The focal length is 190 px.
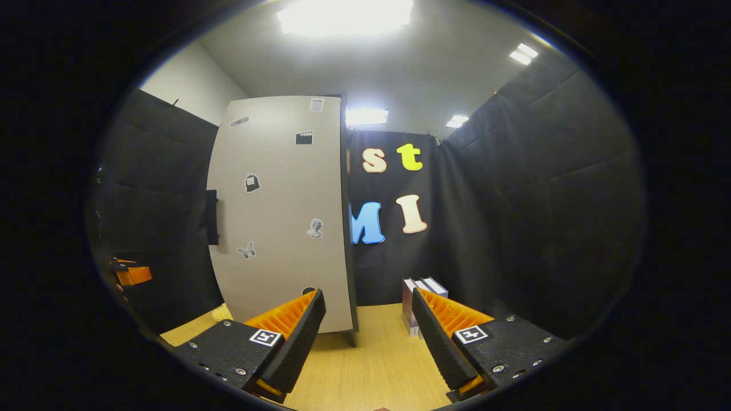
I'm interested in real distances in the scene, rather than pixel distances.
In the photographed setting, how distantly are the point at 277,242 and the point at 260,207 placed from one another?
0.313 feet

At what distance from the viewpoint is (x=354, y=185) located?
116.1 cm

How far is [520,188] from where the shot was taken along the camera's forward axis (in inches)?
23.00

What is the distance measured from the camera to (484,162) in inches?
32.26

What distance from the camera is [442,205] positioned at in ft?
3.732

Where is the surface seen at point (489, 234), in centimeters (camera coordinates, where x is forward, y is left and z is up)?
(79.4, -64.8, -15.1)

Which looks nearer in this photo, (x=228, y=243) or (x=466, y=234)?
(x=228, y=243)

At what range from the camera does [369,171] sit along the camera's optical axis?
1204 millimetres

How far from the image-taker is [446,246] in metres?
1.025

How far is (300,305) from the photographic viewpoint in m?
0.117

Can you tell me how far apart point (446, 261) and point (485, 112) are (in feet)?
3.377

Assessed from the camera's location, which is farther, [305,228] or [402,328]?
[402,328]

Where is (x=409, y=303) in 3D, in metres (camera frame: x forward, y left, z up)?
(0.515, -0.144, -0.354)

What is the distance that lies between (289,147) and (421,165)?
1088 mm

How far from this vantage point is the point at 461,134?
998 millimetres

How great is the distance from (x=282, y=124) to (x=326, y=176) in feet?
0.654

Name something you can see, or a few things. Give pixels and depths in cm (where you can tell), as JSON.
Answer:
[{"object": "ceiling", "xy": [371, 68]}, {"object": "bust", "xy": [314, 228], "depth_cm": 39.3}, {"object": "desk", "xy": [371, 365]}]

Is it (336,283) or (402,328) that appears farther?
(402,328)
